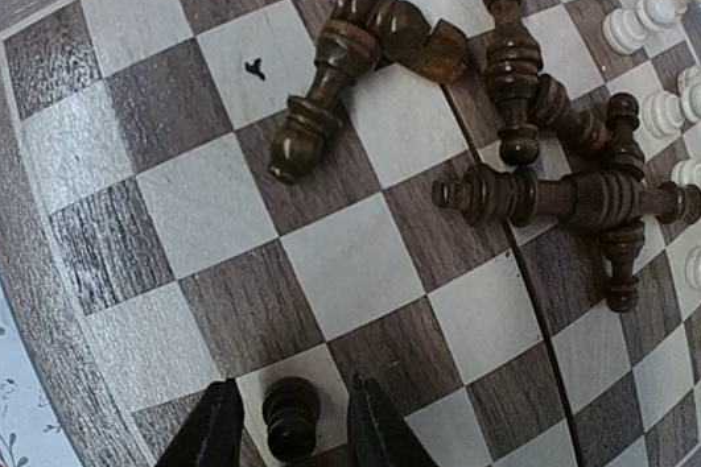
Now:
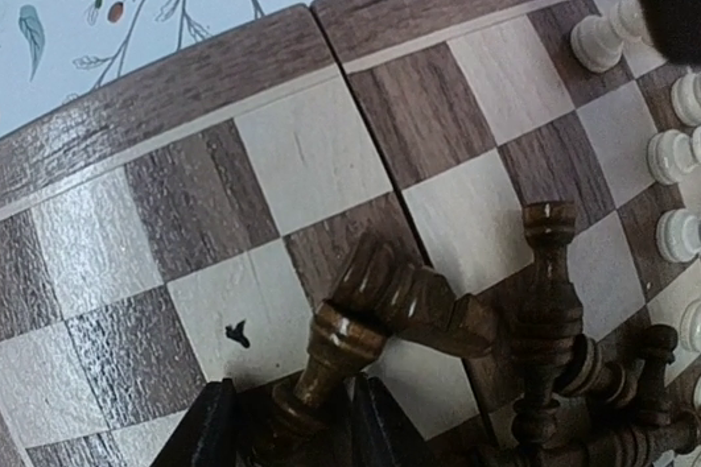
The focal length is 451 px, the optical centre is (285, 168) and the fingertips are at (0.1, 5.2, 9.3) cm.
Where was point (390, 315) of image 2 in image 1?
[377, 30]
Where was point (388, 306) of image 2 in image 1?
[375, 24]
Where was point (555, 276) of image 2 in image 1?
[510, 20]
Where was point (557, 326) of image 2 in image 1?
[518, 50]
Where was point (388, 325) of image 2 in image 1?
[378, 34]
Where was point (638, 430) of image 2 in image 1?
[622, 176]
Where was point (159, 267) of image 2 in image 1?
[190, 25]
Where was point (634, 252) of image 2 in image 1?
[585, 40]
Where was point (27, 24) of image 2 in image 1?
out of view
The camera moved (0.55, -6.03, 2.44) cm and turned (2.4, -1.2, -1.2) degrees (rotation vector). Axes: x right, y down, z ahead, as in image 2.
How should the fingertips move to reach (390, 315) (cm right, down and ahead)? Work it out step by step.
Same point in image 1: (377, 30)
Lens distortion: small
Corrected for the turn = (377, 30) rotated by (-2.4, 1.2, 1.2) degrees = (388, 52)
Parallax in y = 52 - 315 = -263 px
Pixels from centre = 52 - 168 = -116 px
Depth = (focal length · move down - pixels from centre · move ahead) / parallax = (451 · (-6.03) - (-116) · 2.44) / (-263) = (-2719.53 - (-283.04)) / (-263) = -2436.49 / (-263) = 9.3 cm
Right of the camera ≈ 2.3 cm
Down from the camera ≈ 3.2 cm
From the fingertips = (right, down, depth) - fingertips = (2.3, 3.2, 9.3) - (0.1, 5.2, 9.3) = (2.2, -2.0, 0.0) cm
Between the fingers? maybe
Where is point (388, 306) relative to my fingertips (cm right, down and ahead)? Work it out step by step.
Same point in image 1: (375, 24)
Lens distortion: small
Corrected for the turn = (375, 24) rotated by (-2.4, 1.2, 1.2) degrees = (386, 46)
Parallax in y = 46 - 306 = -260 px
Pixels from centre = 46 - 168 = -122 px
Depth = (focal length · move down - pixels from centre · move ahead) / parallax = (451 · (-6.03) - (-122) · 2.44) / (-260) = (-2719.53 - (-297.68)) / (-260) = -2421.85 / (-260) = 9.3 cm
Right of the camera ≈ 2.2 cm
Down from the camera ≈ 3.0 cm
From the fingertips = (right, down, depth) - fingertips = (2.2, 3.0, 9.3) - (0.1, 5.2, 9.3) = (2.1, -2.2, 0.0) cm
Between the fingers? no
